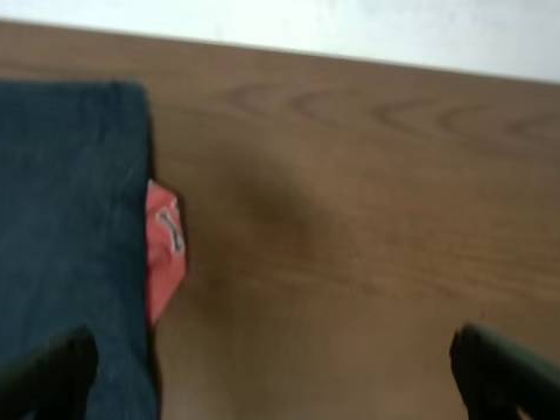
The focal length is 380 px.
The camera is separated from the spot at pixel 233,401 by thirty-three centimetres.
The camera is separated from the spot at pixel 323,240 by forty-one centimetres.
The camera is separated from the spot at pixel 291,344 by thirty-six centimetres.
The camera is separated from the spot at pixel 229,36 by fifty-three centimetres.
